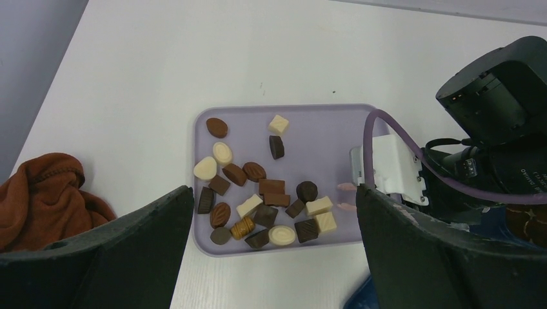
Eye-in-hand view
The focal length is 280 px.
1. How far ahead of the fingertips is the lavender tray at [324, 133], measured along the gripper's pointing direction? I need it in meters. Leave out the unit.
0.228
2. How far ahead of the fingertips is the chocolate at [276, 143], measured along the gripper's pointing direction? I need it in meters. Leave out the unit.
0.194
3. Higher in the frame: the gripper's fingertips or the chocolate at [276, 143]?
the chocolate at [276, 143]
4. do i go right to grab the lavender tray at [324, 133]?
yes
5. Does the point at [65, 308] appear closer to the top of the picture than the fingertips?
no
